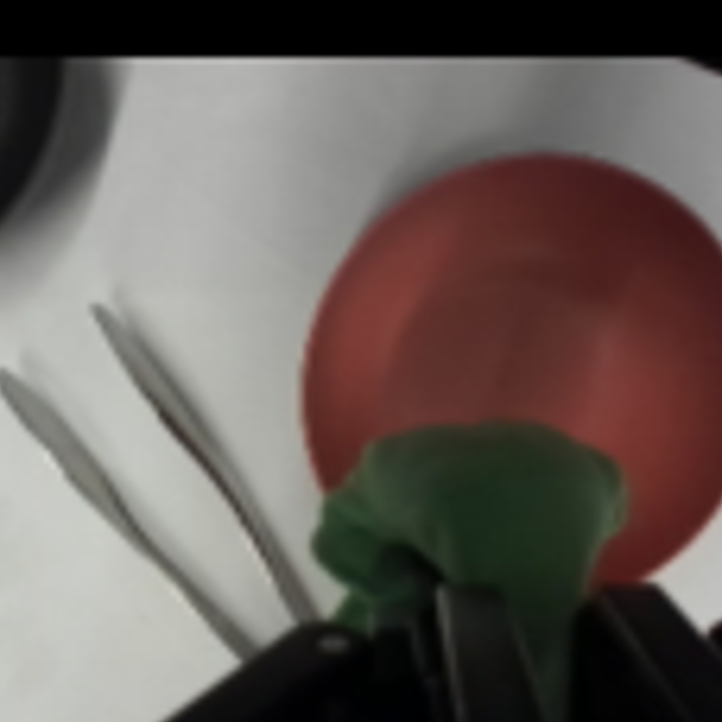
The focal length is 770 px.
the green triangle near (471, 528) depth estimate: 13.2 centimeters.
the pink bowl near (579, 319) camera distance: 34.3 centimeters.
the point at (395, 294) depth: 33.0 centimeters.
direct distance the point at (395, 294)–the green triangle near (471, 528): 20.7 centimeters.
